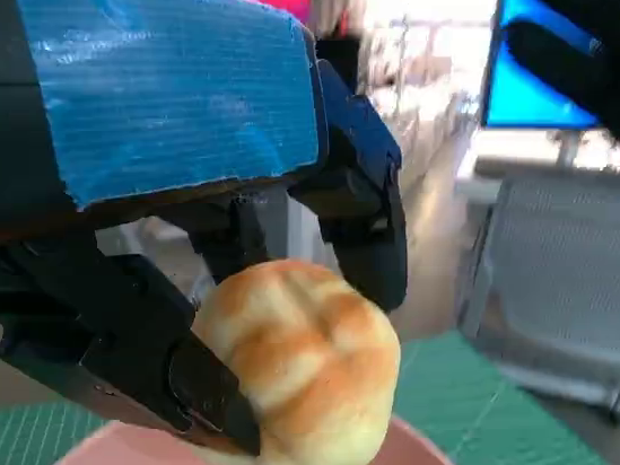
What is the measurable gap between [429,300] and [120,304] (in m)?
1.91

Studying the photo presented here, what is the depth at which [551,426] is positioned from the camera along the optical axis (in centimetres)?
36.6

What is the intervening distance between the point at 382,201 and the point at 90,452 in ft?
0.59

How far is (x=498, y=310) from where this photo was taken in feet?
3.31

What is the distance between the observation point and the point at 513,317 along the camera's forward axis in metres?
1.00

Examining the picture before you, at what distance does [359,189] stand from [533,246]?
0.91 meters

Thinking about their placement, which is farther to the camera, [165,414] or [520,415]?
[520,415]

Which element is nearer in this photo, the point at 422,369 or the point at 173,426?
the point at 173,426

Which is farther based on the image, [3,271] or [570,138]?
[570,138]

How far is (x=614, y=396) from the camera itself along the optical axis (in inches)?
49.13

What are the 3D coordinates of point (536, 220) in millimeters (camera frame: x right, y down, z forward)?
(463, -24, 891)

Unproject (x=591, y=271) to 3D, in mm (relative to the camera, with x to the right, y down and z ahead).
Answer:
(569, 79, 878)

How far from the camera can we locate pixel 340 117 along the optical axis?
0.384 feet

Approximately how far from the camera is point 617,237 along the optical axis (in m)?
0.84

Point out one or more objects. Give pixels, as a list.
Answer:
- grey mesh chair (590, 296)

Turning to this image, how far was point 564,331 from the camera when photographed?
3.104 ft

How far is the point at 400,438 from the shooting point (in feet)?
0.77

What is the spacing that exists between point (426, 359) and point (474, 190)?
65.1 centimetres
